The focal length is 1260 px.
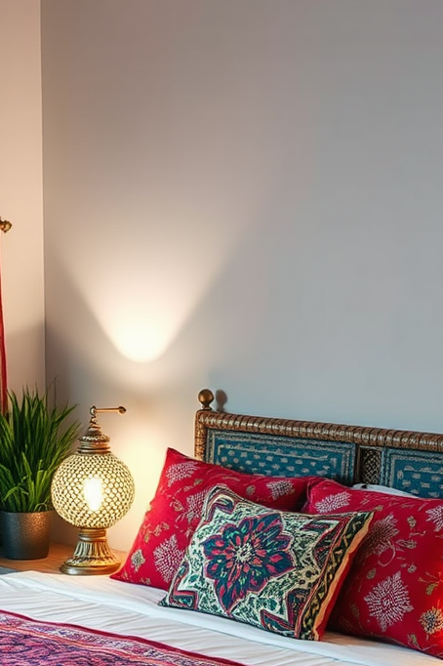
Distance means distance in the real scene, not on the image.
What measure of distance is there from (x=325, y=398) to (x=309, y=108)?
3.08 feet

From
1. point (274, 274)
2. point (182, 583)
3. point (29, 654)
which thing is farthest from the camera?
point (274, 274)

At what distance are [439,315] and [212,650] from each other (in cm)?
130

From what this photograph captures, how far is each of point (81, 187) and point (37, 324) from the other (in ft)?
1.90

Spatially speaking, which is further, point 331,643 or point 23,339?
point 23,339

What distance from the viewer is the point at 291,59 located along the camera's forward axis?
4.23m

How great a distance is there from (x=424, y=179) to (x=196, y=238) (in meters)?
0.96

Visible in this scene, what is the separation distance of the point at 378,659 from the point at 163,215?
2.07 metres

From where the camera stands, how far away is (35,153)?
5038mm

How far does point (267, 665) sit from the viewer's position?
9.93 feet

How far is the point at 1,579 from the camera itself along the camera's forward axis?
159 inches

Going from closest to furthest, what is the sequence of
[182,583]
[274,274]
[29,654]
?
[29,654]
[182,583]
[274,274]

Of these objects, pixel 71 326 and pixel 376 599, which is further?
pixel 71 326

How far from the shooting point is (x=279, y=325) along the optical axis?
14.0 feet

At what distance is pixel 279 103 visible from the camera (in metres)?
4.26

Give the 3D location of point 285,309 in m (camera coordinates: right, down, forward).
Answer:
(0.21, -0.08, 4.26)

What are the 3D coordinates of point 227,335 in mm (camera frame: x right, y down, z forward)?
(22, 10, 4444)

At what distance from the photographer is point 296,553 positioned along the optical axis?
3.36 m

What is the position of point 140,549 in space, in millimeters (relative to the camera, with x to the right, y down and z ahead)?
(-256, 686, 3973)

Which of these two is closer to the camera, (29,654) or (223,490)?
(29,654)

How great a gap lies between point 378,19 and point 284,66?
383 millimetres

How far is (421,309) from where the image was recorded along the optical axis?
3.90m

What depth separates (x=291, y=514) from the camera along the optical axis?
3508 millimetres
